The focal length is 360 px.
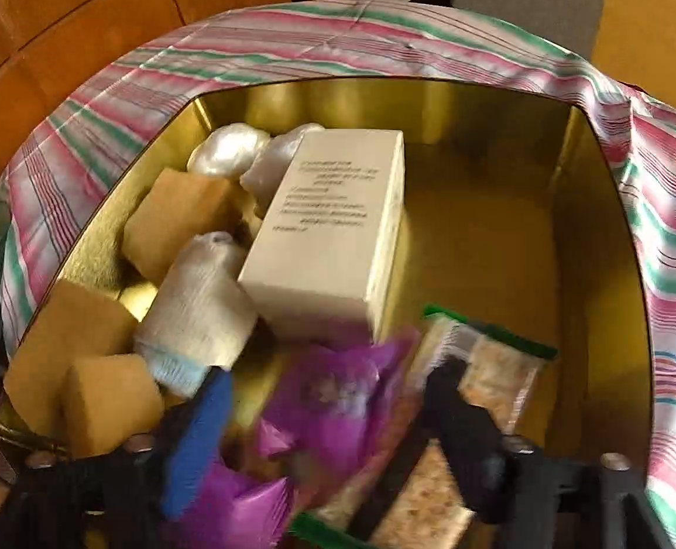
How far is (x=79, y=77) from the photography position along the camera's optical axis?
1.809 ft

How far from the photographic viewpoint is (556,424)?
0.13 m

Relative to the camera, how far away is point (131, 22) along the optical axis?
576 millimetres

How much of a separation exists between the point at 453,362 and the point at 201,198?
0.519 ft

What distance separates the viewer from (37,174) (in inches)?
13.59

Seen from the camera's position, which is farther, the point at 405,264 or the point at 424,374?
the point at 405,264

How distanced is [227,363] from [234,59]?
1.300 feet

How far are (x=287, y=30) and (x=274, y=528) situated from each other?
51.9 cm

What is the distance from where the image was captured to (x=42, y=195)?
309mm

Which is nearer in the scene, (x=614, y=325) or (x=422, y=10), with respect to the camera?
(x=614, y=325)

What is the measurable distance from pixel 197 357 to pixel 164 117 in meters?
0.31

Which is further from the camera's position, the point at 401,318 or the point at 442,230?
the point at 442,230

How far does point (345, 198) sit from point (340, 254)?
0.092ft

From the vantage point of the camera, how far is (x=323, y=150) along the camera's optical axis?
16.4cm

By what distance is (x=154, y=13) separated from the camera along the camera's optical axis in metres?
0.61

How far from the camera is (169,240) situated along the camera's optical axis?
7.22 inches

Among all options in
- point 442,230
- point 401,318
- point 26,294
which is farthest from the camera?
point 26,294

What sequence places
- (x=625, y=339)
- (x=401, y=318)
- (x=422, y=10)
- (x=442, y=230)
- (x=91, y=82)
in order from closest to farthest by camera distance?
(x=625, y=339)
(x=401, y=318)
(x=442, y=230)
(x=422, y=10)
(x=91, y=82)

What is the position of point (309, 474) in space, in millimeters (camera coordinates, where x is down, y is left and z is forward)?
(68, 9, 110)

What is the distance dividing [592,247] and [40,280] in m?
0.39

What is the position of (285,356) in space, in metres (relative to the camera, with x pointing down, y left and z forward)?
(0.039, 0.025, 0.167)

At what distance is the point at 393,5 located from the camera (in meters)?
0.35

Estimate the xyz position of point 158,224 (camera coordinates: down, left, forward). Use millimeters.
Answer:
(-29, 103, 188)
